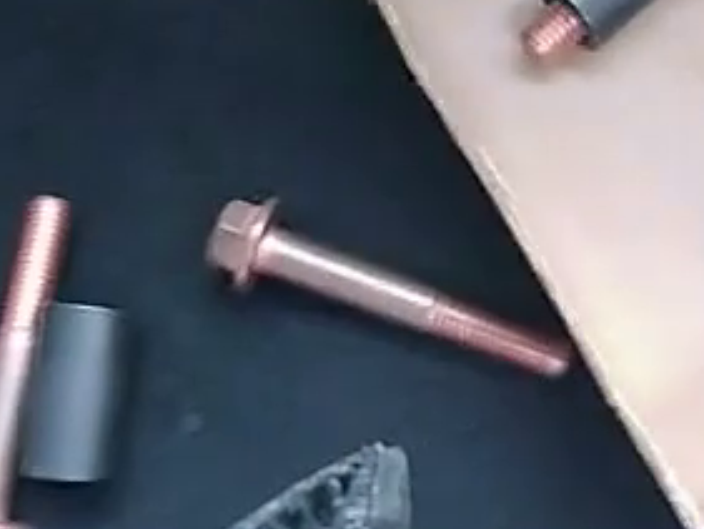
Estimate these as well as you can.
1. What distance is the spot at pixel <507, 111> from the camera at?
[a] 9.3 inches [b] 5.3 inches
a
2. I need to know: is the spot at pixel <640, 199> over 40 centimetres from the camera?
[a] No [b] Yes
a
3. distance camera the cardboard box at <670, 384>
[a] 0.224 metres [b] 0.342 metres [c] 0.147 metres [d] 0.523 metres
a
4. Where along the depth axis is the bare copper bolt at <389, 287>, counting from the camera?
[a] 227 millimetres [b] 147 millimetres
a
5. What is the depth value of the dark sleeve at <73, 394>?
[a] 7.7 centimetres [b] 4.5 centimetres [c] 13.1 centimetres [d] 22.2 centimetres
d
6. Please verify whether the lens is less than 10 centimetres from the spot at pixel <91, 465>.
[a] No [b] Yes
a
